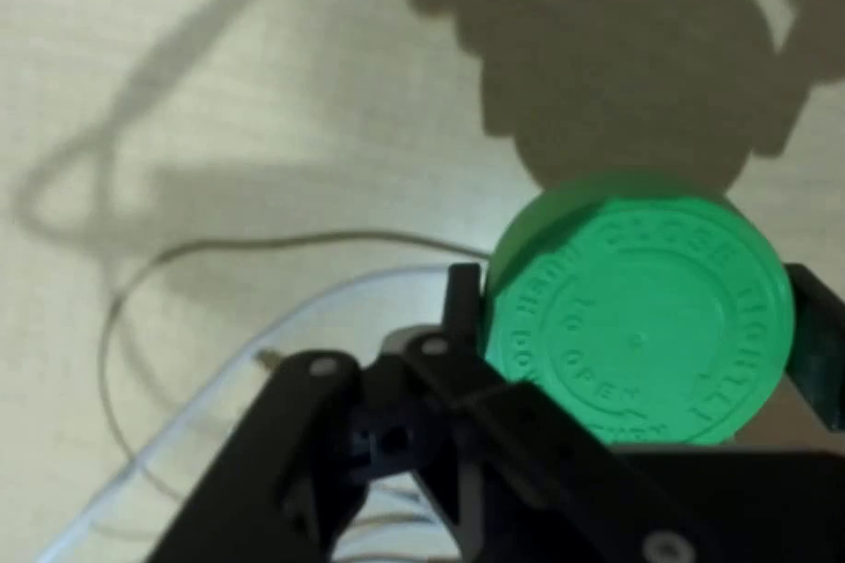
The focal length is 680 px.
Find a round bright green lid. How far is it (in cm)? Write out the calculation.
Location: (638, 289)
Edges: (511, 223), (771, 391)
Span in the image = sqrt((771 - 511)^2 + (391 - 223)^2) = 310 px
Real span ≈ 7.1 cm
Distance = focal length * real span / span in the image = 680 * 7.1 / 310 = 15.6 cm
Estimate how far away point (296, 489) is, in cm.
8.6
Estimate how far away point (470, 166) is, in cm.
20.5
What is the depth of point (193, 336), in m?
0.240
